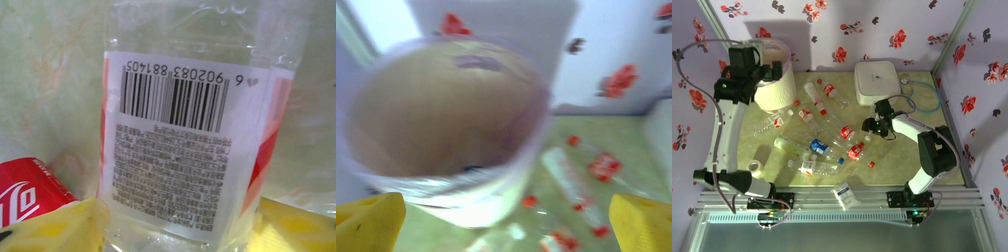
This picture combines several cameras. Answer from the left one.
Prompt: For this image, determine the depth of the surface at (304,42). In inches, please.
Response: It's roughly 3.5 inches from the lens.

Prompt: Depth ordering question: the surface at (92,177) in front of the red-labelled bottle near (21,194) relative to the camera? Return a boolean.
Response: false

Prompt: Depth estimate for the surface at (175,38), please. In inches, please.
Response: Roughly 4.3 inches.

Prompt: From this vantage point, how far off is the surface at (299,226), in inches?
Response: Looks like 2.7 inches.

Prompt: How far is the surface at (159,157) to the surface at (92,177), in inches?
Response: Just about 4.2 inches.

Prompt: If you measured straight from the red-labelled bottle near (21,194) to the surface at (304,42) with a ruler, what would you get, in inches?
Response: Roughly 6.6 inches.

